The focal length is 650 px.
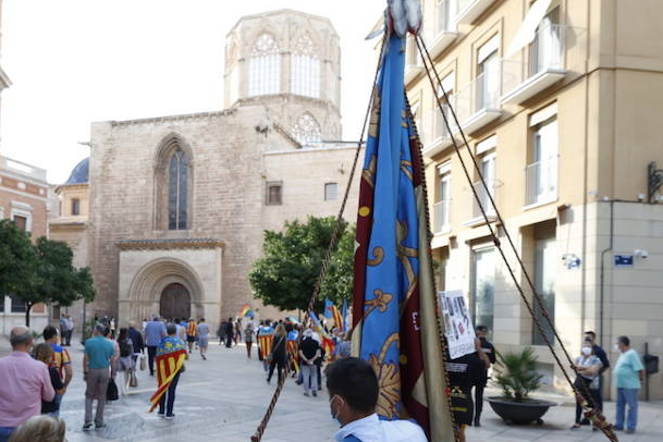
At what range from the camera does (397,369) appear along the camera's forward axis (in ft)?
9.71

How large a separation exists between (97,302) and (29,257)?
2053 cm

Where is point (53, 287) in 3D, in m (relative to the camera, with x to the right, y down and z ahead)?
(-11.88, 2.89, 26.44)

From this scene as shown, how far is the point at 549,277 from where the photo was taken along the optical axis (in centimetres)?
1611

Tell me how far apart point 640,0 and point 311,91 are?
36351 millimetres

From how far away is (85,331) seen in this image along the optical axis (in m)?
29.0

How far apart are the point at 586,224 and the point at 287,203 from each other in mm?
25649

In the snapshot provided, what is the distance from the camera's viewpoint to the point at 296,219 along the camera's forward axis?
36.9 m

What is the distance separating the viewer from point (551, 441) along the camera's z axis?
9.32m

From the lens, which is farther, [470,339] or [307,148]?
[307,148]

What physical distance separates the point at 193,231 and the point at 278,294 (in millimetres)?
14684

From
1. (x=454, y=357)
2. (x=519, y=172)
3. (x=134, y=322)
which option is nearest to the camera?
(x=454, y=357)

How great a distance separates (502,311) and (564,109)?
5135 mm

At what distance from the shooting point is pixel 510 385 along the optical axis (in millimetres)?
10815

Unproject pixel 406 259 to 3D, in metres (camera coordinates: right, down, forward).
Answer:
(0.34, 0.20, 3.13)

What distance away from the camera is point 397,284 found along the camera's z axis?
3066 mm

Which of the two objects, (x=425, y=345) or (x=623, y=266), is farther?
(x=623, y=266)

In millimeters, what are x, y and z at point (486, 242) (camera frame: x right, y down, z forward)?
(4092, 708, 18408)

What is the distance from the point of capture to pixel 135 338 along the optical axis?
15501 millimetres

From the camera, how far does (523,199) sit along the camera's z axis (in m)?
16.8

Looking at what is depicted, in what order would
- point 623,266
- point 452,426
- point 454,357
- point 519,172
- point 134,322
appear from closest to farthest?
point 452,426
point 454,357
point 623,266
point 519,172
point 134,322

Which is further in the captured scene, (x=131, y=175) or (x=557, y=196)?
(x=131, y=175)

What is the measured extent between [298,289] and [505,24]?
12114mm
